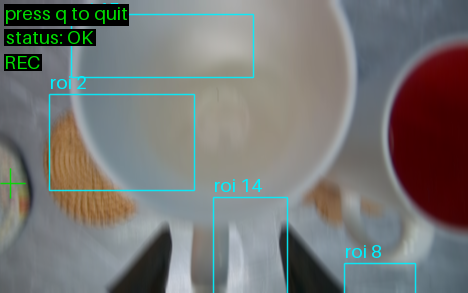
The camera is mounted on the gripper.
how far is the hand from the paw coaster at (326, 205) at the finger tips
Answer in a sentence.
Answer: The straight-line distance between the gripper tips and the paw coaster at (326, 205) is 111 mm.
